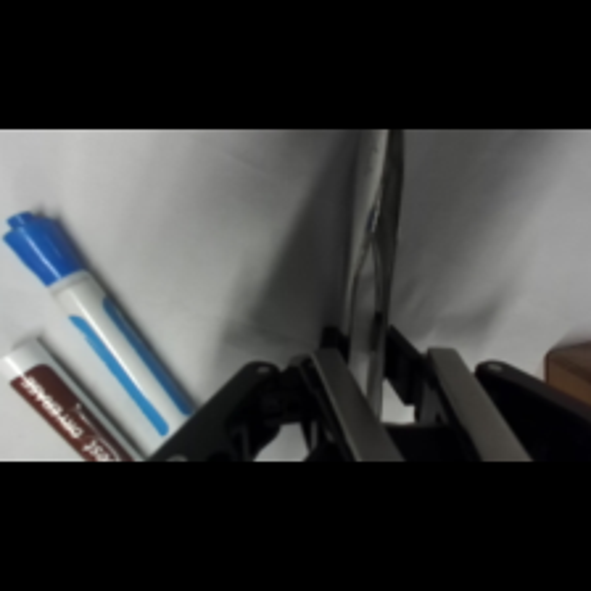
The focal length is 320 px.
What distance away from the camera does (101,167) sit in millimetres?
136

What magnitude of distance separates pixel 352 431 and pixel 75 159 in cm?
15.1

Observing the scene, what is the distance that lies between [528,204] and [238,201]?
0.142 meters

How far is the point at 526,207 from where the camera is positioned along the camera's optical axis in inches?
6.22

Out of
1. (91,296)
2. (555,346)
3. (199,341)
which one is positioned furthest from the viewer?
(555,346)

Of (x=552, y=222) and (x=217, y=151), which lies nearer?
(x=217, y=151)

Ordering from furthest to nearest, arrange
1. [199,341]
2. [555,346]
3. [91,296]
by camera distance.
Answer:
[555,346] → [199,341] → [91,296]

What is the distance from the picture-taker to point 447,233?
158 mm

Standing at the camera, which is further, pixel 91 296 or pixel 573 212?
pixel 573 212

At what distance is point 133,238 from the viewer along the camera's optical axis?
0.144 metres

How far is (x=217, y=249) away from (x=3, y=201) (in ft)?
0.297

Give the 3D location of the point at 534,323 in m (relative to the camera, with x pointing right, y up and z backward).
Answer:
(0.130, -0.013, -0.175)

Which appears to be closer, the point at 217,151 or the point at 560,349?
the point at 217,151

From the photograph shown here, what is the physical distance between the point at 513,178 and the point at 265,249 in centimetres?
12.4

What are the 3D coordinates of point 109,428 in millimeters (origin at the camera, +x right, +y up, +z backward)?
(-94, -65, -160)

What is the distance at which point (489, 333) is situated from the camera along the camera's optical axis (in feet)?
0.571

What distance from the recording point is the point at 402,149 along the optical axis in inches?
5.67

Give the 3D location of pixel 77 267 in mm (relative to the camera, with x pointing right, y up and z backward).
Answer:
(-94, 14, -137)

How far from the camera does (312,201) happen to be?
0.485ft

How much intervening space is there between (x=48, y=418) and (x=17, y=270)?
69 mm

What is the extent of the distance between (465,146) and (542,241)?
0.212 ft

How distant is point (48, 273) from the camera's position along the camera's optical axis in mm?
133

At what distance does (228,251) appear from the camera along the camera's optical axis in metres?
0.150
